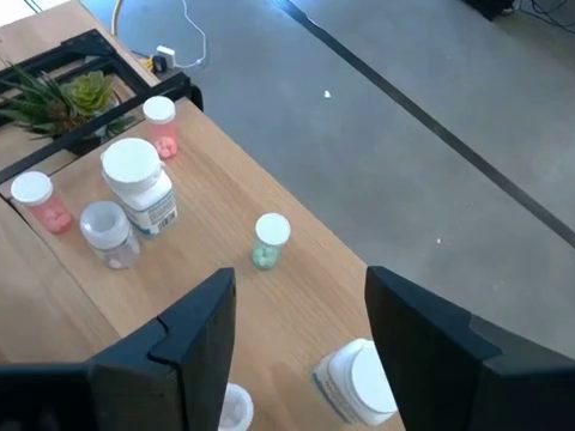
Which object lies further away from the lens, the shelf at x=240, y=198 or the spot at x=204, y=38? The spot at x=204, y=38
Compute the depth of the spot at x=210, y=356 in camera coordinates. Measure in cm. Around 7.4 cm
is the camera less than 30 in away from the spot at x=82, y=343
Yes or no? Yes
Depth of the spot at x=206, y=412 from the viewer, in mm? Around 74 mm
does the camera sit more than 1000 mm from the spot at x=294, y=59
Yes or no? Yes
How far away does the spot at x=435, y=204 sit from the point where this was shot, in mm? Around 1647 mm
